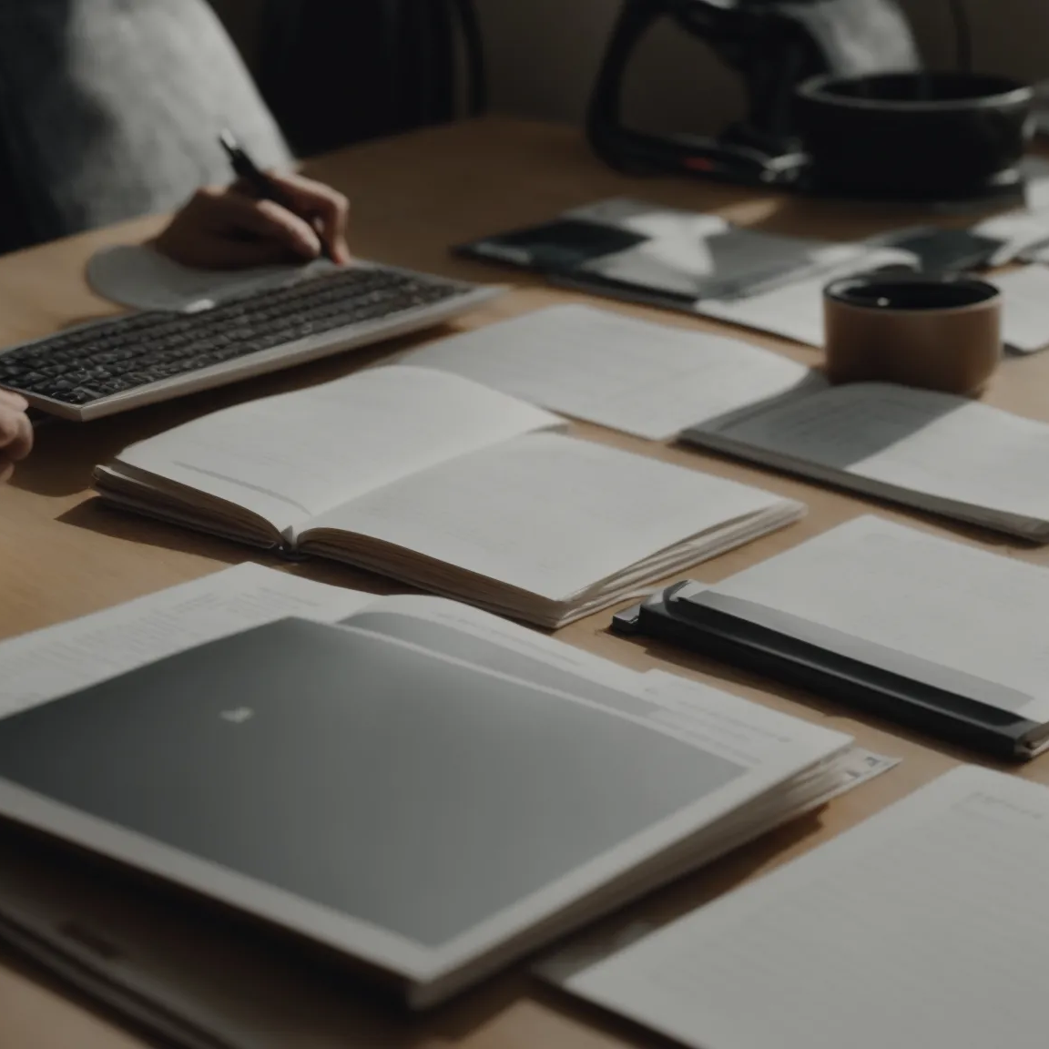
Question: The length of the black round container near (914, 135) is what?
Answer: The longest side of the black round container near (914, 135) is approximately 0.5 ft.

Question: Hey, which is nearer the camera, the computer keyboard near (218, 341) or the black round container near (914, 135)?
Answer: Of the computer keyboard near (218, 341) and the black round container near (914, 135), the one in front from the camera's view is the computer keyboard.

